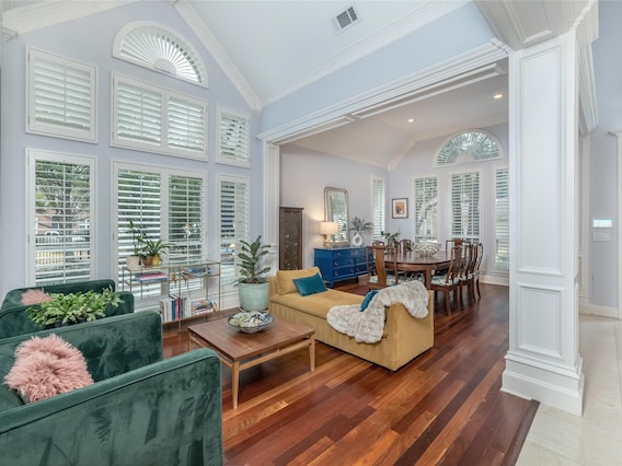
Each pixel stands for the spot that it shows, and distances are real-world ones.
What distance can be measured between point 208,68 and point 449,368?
16.5 ft

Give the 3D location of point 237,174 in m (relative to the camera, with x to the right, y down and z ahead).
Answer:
(-1.23, -0.97, 4.82)

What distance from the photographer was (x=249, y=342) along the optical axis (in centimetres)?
240

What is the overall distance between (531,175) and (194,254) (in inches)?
159

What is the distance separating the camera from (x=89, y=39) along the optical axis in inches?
134

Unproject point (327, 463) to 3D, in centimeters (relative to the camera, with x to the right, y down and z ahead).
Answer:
(9, 130, 168)

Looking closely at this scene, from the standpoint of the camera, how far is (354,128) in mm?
6429

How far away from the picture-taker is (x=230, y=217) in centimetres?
474

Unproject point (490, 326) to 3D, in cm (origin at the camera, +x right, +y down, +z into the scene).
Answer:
(228, 120, 391)

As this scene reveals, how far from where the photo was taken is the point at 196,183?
4333 mm

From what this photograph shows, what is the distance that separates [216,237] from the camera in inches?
179

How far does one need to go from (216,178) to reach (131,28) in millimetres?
2156

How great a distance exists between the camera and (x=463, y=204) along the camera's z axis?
7.07m

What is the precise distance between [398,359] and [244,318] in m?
1.42

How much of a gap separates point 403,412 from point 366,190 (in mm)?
6139

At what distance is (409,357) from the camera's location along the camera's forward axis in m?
2.86

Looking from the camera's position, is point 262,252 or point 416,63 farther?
point 262,252

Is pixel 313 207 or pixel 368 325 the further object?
pixel 313 207

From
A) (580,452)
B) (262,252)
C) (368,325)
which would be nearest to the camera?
(580,452)

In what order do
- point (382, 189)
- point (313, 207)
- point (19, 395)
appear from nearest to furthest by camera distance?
point (19, 395) → point (313, 207) → point (382, 189)

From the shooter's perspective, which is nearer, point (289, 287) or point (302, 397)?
point (302, 397)

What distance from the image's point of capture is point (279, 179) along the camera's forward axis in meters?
5.61

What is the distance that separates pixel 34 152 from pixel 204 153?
1945mm
